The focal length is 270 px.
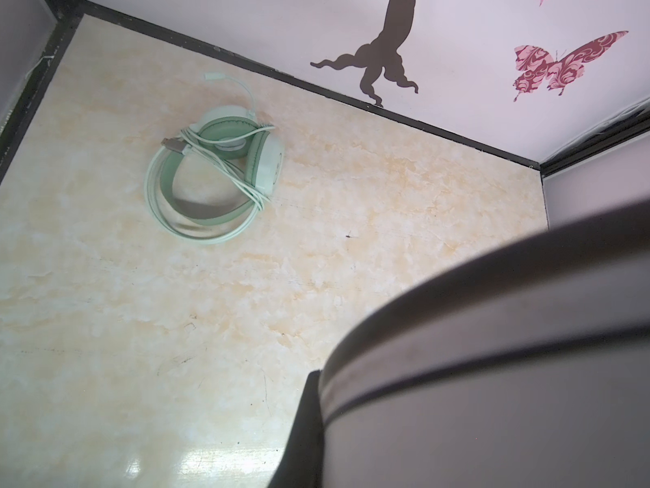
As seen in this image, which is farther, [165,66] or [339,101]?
[339,101]

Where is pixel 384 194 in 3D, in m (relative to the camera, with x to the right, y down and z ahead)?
(0.129, -0.102, 0.585)

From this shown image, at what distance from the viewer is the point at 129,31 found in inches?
19.44

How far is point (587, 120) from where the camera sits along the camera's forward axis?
0.656 meters

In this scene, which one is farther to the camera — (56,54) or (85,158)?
(56,54)

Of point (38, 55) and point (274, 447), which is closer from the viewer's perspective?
point (274, 447)

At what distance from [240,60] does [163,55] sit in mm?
143

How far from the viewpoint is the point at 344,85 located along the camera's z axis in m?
0.611

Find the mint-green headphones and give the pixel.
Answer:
(268, 164)

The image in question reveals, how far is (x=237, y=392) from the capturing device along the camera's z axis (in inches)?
16.81

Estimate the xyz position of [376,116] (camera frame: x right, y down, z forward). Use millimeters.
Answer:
(121, -281, 625)

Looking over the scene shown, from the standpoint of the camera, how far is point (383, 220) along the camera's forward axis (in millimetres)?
570

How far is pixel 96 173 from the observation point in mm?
431

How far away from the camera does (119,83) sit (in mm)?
469

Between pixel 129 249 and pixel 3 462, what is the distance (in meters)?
0.260

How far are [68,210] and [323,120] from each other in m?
0.461

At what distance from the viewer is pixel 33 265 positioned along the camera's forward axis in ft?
1.265

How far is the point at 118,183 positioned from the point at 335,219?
368mm
